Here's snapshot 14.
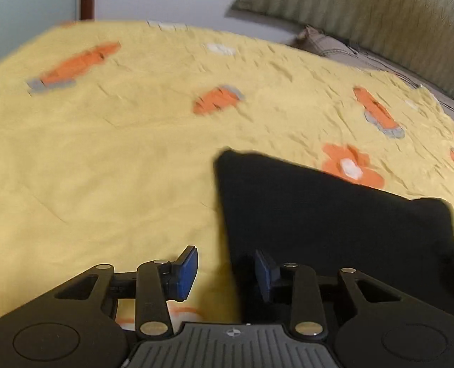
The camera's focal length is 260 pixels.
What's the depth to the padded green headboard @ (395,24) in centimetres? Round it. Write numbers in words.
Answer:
One hundred two centimetres
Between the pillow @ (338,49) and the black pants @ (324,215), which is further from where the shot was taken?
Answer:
The pillow
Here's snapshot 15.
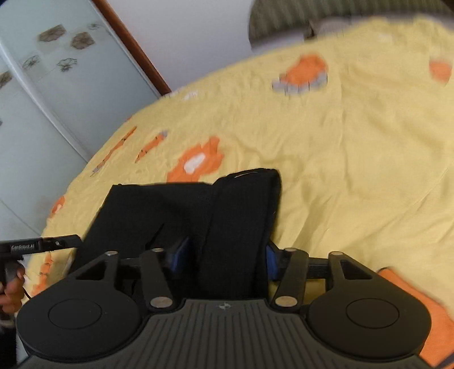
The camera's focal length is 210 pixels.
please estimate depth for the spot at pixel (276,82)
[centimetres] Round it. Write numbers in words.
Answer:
Thirty-six centimetres
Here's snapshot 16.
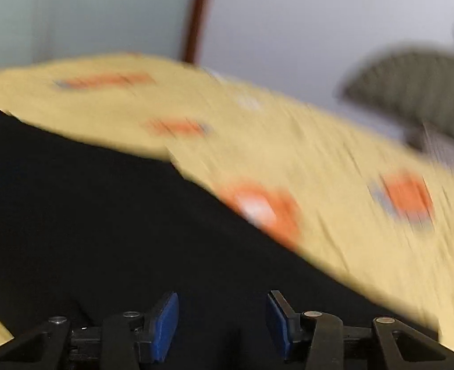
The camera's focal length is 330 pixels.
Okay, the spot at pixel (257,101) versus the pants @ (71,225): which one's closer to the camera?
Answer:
The pants @ (71,225)
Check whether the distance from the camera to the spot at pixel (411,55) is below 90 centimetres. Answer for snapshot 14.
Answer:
No
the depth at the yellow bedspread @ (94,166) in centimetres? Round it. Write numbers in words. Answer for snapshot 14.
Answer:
Twenty-three centimetres
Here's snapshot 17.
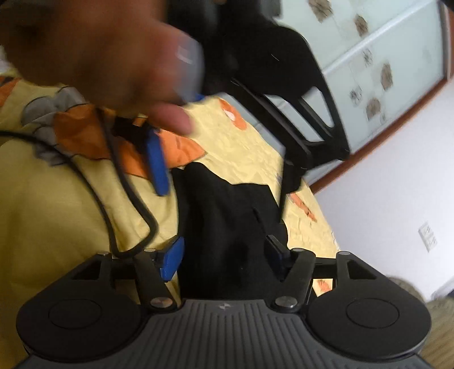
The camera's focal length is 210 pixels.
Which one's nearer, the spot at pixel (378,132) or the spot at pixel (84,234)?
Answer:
The spot at pixel (84,234)
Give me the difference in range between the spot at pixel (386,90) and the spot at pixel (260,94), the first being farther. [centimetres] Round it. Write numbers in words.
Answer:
Seventy-nine centimetres
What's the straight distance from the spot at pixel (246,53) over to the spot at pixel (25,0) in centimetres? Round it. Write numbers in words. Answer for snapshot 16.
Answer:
Ninety-nine centimetres
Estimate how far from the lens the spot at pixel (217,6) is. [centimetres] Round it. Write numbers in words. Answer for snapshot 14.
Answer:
One hundred nine centimetres
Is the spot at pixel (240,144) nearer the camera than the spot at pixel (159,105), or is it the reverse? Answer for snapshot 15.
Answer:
The spot at pixel (240,144)
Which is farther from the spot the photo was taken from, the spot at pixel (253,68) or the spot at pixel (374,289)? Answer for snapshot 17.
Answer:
The spot at pixel (253,68)
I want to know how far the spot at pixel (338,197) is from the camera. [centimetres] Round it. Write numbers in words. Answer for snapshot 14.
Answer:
Twenty-three centimetres
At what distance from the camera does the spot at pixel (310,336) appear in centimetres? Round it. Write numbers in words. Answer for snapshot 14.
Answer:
Six centimetres
